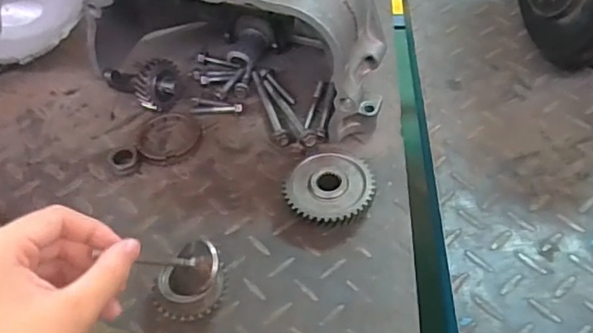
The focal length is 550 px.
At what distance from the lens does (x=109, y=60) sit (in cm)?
57.3

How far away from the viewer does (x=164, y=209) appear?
471 millimetres

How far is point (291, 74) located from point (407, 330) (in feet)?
0.94

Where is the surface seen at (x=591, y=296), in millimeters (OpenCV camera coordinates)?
(216, 95, 406)

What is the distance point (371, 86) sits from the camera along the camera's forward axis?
0.56m

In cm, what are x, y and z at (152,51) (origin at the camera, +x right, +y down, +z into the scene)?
(-15.9, -12.7, 61.3)

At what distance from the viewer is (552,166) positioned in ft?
1.58

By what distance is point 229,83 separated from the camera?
557mm

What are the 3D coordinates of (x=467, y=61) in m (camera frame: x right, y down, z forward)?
(0.178, -0.109, 0.576)

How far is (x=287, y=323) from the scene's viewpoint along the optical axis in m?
0.40

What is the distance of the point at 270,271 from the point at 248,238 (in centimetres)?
3.6

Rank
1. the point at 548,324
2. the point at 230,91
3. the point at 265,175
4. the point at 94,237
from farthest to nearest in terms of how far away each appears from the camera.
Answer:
1. the point at 230,91
2. the point at 265,175
3. the point at 548,324
4. the point at 94,237

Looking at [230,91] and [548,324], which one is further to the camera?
[230,91]

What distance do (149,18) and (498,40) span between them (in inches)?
14.84

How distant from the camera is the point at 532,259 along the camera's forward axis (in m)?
0.42

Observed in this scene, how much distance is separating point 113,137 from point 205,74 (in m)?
0.11

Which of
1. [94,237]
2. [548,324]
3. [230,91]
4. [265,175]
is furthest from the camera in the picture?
[230,91]

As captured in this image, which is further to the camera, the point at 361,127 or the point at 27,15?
the point at 27,15

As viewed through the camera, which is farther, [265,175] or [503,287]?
[265,175]

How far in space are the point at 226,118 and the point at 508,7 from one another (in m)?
0.35

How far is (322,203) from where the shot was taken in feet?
1.44

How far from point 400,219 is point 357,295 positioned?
7.7 centimetres

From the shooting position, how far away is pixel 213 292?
1.307 feet
